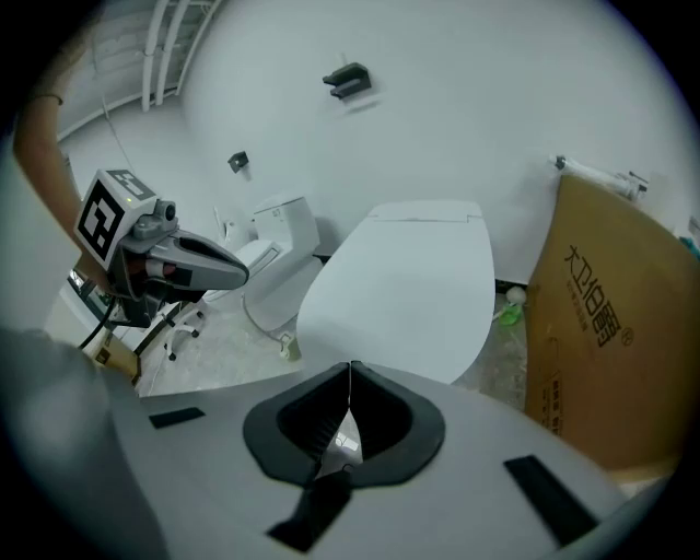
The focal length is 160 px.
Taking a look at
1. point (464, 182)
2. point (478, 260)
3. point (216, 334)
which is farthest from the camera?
point (216, 334)

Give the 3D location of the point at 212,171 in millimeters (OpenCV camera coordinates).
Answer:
(-1616, -1328, 1375)

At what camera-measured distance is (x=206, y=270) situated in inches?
5.07

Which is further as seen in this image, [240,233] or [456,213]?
[240,233]

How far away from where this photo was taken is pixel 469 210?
0.436m

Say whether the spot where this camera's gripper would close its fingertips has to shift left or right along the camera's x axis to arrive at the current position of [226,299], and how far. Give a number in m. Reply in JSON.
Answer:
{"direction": "left", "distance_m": 0.558}

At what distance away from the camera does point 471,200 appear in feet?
1.830

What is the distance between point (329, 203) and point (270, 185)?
0.577 m

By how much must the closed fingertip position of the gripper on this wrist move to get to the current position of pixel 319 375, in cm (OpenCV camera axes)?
(-1.1, 0.1, -1.6)

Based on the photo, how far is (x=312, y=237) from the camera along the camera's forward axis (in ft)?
3.028

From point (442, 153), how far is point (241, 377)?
1.418 meters

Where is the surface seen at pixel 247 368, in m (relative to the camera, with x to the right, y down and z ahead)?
(-0.569, 0.461, 0.772)

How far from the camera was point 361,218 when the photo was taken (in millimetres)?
915

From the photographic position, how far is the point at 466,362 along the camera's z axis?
0.565 ft

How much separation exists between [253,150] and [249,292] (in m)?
1.100

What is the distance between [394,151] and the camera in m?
0.592

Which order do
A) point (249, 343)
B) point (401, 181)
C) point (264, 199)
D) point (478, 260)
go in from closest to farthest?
point (478, 260) < point (401, 181) < point (249, 343) < point (264, 199)

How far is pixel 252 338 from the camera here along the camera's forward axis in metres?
0.927

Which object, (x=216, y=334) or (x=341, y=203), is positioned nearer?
(x=341, y=203)

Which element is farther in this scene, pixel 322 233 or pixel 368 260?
pixel 322 233

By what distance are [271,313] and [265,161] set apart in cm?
107.7

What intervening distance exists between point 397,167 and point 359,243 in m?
0.476

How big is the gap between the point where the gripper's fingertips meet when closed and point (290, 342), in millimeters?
666

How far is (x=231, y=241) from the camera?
1325mm

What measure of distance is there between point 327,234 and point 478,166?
0.956 metres

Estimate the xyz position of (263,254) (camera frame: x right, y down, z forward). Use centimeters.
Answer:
(-41.6, -14.3, 72.6)

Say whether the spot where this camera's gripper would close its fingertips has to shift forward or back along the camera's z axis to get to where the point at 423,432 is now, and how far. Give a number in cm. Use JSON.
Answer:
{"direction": "back", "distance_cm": 6.3}
